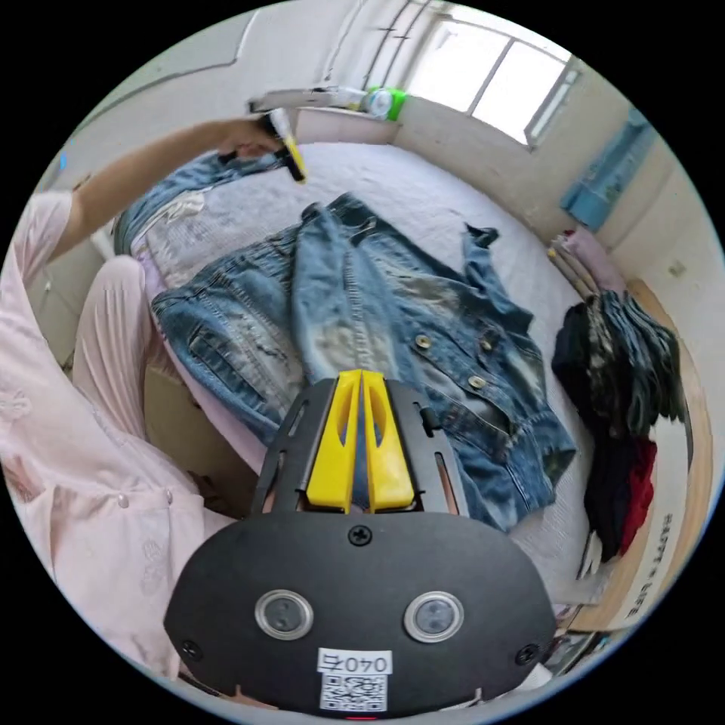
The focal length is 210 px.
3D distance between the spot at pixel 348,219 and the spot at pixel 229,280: 12 in
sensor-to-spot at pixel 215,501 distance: 17 in
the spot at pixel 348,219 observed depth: 17 in
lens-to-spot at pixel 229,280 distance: 11 in
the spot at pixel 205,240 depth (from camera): 13 in
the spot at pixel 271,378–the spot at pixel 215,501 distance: 18 in
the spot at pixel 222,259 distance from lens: 12 in
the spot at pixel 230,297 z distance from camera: 11 in
